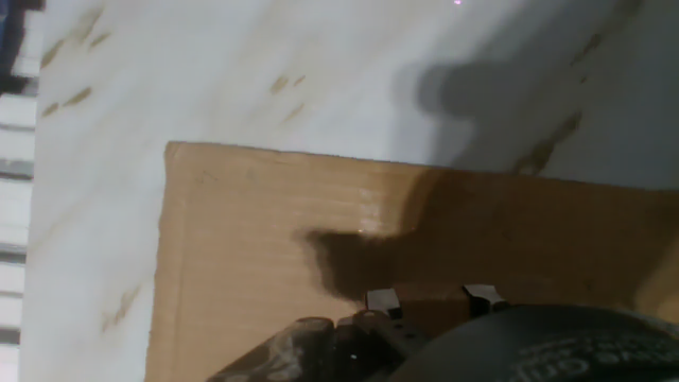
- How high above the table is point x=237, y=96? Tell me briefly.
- Relative to the table, the height of point x=237, y=96 is 0.0 cm.
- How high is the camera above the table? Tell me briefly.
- The lens's height over the table is 25.1 cm.
